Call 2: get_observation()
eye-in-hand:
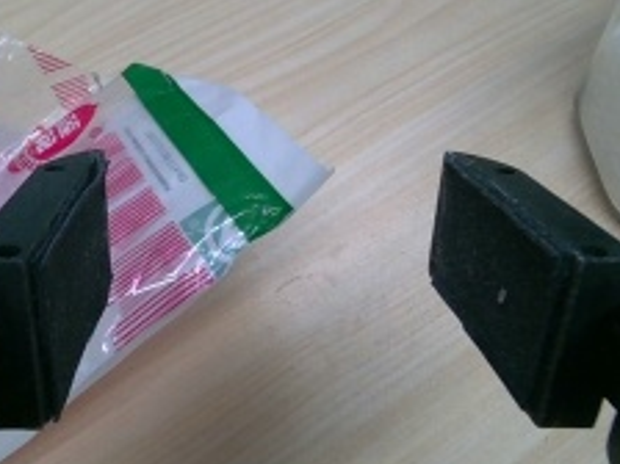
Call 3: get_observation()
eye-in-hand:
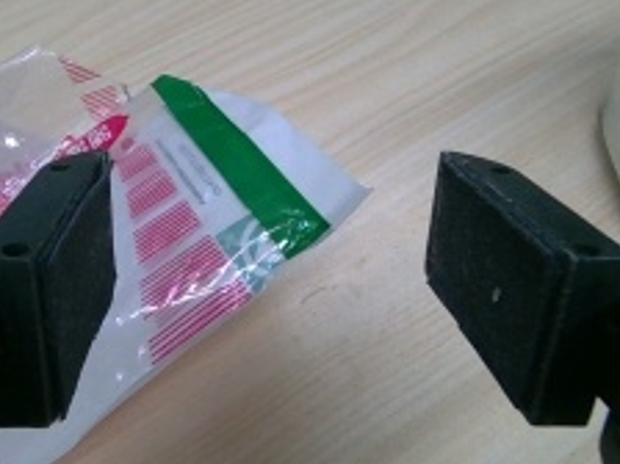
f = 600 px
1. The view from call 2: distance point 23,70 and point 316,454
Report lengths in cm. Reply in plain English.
Straight line: 13.1 centimetres.
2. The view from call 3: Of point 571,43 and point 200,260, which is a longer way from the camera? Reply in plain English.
That's point 571,43.
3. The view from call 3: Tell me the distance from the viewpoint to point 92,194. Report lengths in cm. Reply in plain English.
It's 8.5 centimetres away.
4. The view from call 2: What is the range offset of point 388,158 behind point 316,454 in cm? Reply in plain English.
Around 5.7 centimetres, I think.
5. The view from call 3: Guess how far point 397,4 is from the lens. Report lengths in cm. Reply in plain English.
27.1 centimetres from the camera.
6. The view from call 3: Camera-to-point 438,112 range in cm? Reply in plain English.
Close to 23.0 centimetres.
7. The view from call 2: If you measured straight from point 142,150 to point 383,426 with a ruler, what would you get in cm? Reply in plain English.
Close to 9.2 centimetres.
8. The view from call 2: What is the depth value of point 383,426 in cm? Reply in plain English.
Looks like 15.8 centimetres.
